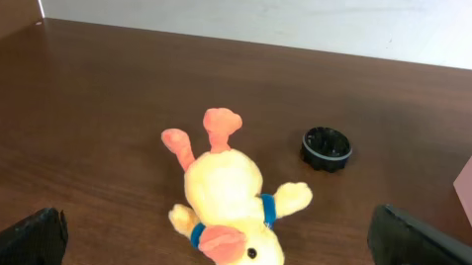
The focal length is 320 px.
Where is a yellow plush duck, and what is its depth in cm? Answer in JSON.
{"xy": [226, 225], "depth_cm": 23.7}
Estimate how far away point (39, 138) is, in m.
0.375
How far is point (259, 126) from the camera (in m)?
0.409
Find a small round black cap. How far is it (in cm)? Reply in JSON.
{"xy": [325, 152], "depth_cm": 35.2}
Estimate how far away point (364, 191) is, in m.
0.325
